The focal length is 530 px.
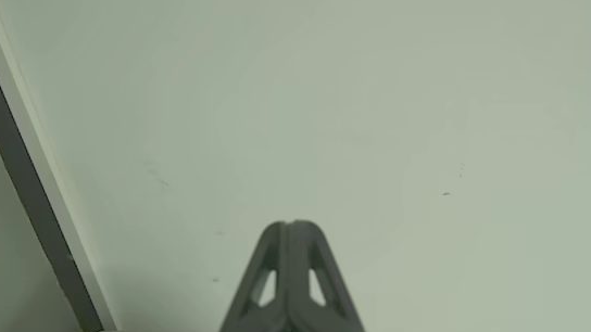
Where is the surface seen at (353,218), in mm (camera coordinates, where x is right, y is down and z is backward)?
(82, 71, -708)

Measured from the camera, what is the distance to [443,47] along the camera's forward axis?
0.603 metres

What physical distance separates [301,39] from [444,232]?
1.059 feet

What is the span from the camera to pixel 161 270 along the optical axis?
0.763 metres

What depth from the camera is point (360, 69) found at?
618 mm

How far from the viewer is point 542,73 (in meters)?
0.608

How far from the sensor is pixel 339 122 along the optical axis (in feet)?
2.128

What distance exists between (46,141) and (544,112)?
24.42 inches

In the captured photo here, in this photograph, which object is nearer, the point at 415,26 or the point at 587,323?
the point at 415,26

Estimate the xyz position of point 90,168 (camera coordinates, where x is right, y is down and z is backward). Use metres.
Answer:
(-0.269, 0.003, -0.691)

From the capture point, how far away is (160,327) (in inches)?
32.06

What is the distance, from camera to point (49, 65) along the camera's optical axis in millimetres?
631

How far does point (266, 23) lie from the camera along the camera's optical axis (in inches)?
23.63

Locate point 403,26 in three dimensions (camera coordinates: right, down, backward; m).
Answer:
(0.121, -0.153, -0.596)

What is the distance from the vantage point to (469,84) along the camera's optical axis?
62.0 cm

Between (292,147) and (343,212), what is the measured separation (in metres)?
0.116

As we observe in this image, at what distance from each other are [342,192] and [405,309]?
224 mm

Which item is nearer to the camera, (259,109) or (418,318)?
(259,109)

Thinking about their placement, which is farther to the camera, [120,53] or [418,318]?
[418,318]

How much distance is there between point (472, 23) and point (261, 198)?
0.329m

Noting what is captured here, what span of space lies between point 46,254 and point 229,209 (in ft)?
0.947
